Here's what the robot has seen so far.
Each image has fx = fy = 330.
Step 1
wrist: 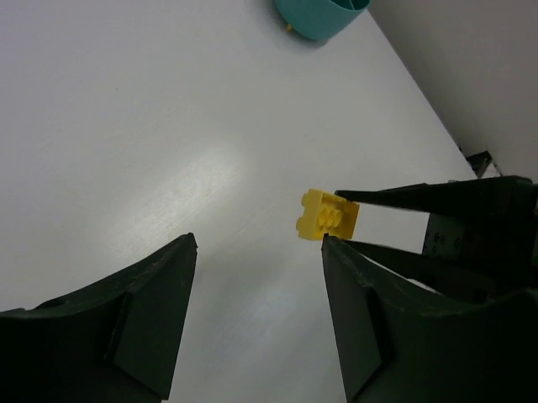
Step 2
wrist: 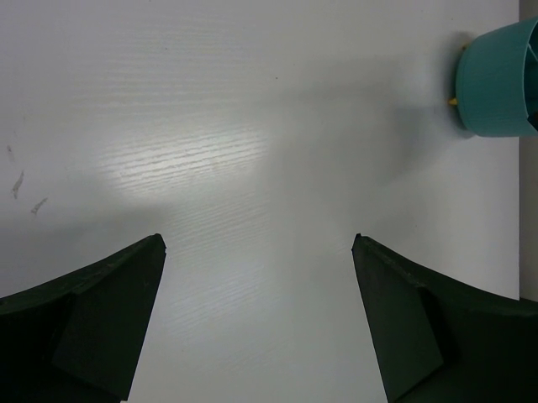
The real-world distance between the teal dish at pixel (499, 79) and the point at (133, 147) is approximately 42.8 centimetres.
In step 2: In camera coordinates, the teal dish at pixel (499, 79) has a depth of 40.1 centimetres.
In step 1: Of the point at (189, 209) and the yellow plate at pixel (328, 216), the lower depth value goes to the yellow plate at pixel (328, 216).
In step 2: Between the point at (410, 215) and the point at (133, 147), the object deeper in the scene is the point at (410, 215).
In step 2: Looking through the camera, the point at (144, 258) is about 12.6 centimetres away.
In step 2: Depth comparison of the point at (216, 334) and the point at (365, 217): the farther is the point at (365, 217).
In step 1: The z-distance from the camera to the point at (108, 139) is 37.0 centimetres.
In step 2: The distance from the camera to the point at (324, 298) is 36.4 centimetres.
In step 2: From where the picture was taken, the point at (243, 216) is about 30.0 centimetres away.
